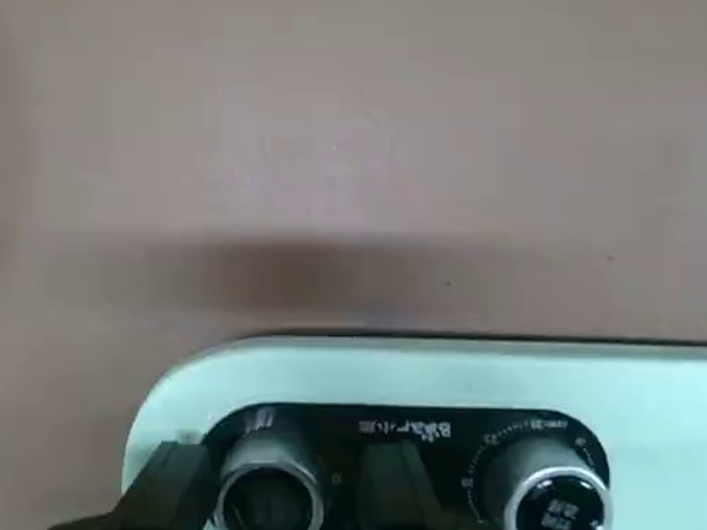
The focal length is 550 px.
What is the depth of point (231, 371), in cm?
17.3
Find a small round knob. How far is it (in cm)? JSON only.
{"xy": [543, 496], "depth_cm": 15.7}
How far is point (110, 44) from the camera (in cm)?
20.9
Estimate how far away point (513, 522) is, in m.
0.158
